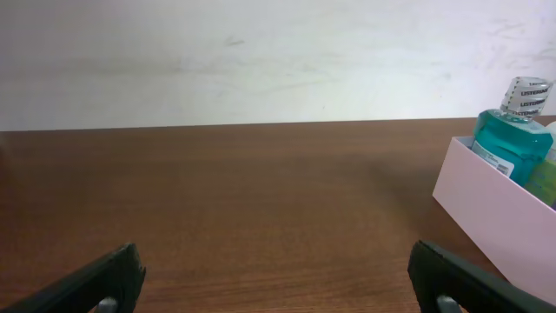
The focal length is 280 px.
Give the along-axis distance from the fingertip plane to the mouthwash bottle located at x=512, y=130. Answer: Close to 19.5 centimetres.
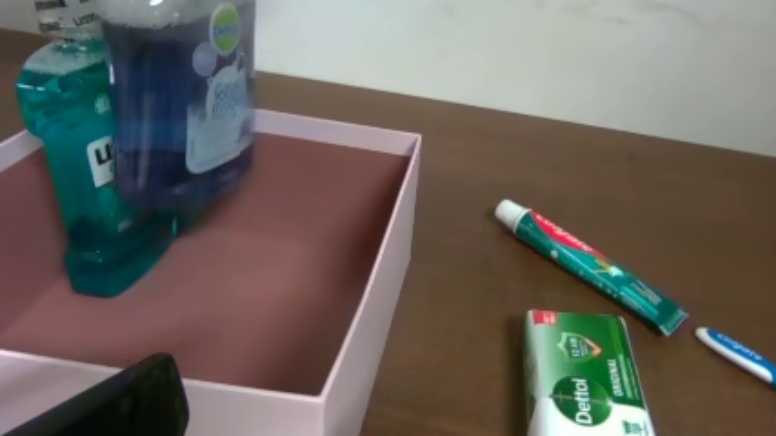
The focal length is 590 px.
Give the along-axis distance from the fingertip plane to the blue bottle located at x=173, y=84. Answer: Close to 17.5 centimetres.
